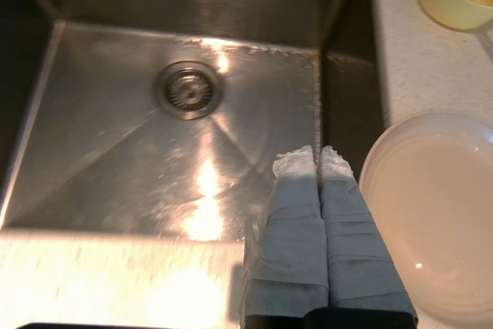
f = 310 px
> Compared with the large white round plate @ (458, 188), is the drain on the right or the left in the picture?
left
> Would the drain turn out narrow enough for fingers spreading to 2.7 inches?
no
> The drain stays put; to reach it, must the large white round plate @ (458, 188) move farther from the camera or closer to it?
farther
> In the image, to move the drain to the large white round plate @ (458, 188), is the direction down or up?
down
